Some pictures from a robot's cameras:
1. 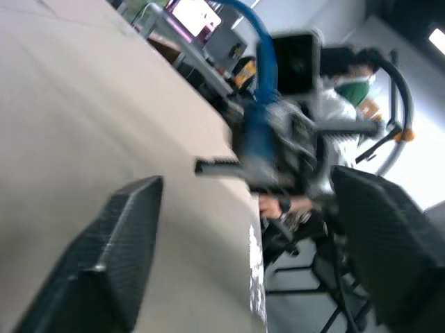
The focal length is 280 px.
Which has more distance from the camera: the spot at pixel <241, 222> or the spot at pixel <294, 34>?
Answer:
The spot at pixel <241, 222>.
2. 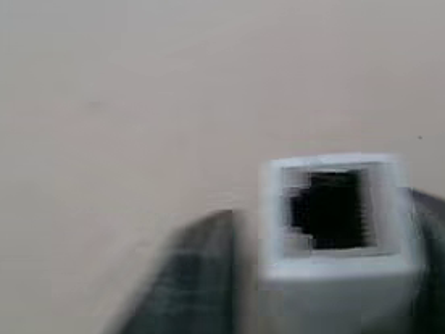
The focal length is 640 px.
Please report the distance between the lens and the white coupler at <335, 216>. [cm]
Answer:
About 8.7 cm.
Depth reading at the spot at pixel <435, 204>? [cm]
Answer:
About 8.7 cm.
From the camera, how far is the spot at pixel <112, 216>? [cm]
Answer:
About 12.7 cm.
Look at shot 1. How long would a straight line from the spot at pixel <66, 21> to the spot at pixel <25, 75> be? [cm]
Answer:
About 19.5 cm.
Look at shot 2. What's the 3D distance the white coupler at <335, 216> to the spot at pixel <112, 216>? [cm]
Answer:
About 5.5 cm.
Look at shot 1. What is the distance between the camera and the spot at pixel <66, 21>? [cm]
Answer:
About 38.2 cm.
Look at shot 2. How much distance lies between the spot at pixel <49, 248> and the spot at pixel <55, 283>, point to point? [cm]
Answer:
About 1.0 cm.
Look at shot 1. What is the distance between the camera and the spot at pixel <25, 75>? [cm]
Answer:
About 23.9 cm.
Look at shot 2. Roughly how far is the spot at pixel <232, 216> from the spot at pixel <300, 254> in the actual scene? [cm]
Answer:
About 1.6 cm.
